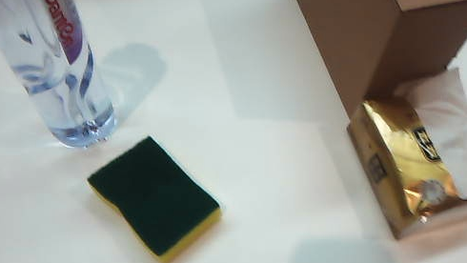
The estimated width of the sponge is 66 mm.
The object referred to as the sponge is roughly 104 mm long.
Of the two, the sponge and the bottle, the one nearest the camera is the bottle.
